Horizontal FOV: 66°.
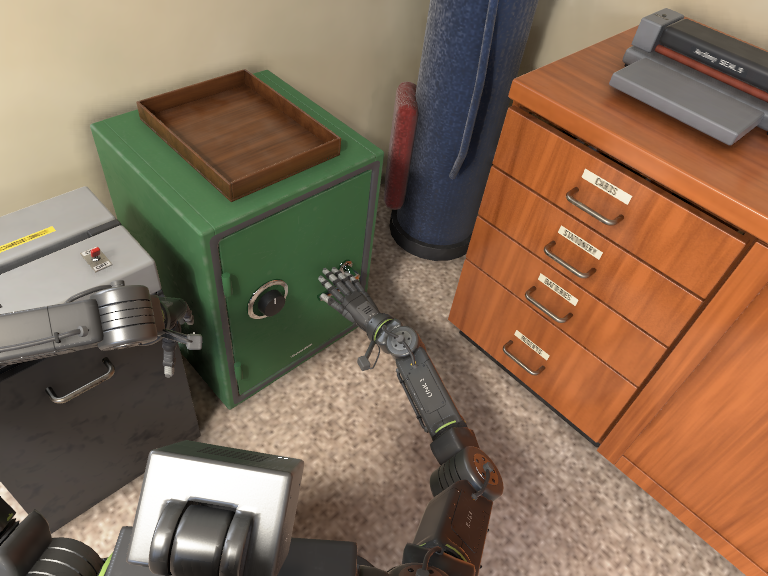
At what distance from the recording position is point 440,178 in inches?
62.37

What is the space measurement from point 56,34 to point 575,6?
115.6cm

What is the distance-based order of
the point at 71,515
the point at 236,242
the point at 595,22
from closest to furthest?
the point at 236,242 → the point at 71,515 → the point at 595,22

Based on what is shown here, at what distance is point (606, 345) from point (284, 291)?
65.0 centimetres

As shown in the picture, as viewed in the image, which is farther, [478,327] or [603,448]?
[478,327]

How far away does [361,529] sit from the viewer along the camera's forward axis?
1.213 metres

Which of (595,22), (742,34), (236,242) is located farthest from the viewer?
(595,22)

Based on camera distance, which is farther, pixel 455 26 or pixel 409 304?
pixel 409 304

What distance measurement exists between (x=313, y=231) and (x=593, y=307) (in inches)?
22.00

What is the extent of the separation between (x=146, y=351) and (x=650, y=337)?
2.895ft

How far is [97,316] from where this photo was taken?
0.675 metres

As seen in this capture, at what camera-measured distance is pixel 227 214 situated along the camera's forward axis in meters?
1.005

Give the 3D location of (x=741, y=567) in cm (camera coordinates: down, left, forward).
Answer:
(53.3, -68.2, 112.4)

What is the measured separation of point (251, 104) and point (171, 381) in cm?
58.9

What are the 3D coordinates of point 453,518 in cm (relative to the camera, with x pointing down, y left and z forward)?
(32.0, -9.7, 81.9)

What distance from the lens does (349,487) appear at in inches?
50.03

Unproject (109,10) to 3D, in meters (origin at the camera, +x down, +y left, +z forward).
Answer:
(-0.502, 0.496, 1.065)

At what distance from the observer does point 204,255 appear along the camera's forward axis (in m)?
1.001

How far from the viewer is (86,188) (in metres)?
1.028

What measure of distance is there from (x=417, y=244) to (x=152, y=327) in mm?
1126

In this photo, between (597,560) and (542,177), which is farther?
(597,560)

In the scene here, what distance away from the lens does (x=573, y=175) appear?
100.6 cm

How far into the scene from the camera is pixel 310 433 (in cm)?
134.8
